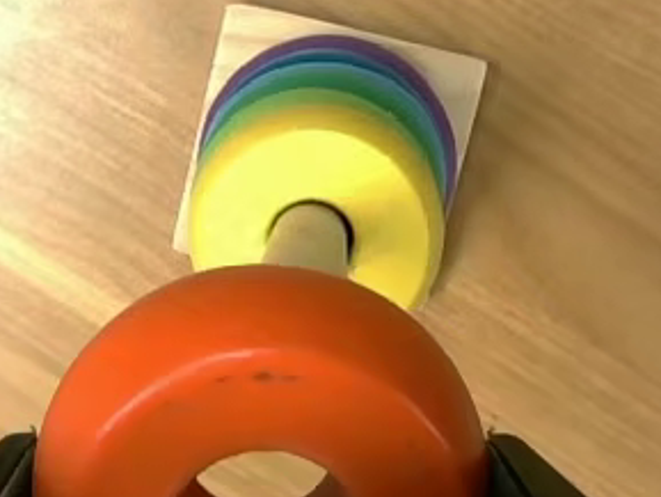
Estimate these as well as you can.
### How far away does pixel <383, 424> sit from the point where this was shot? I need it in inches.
3.2in.

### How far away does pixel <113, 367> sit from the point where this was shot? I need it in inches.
3.2in.

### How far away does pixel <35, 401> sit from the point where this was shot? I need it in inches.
12.8in.

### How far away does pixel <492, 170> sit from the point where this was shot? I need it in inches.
11.9in.

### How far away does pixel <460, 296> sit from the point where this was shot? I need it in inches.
12.4in.

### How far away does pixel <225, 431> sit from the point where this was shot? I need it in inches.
3.1in.

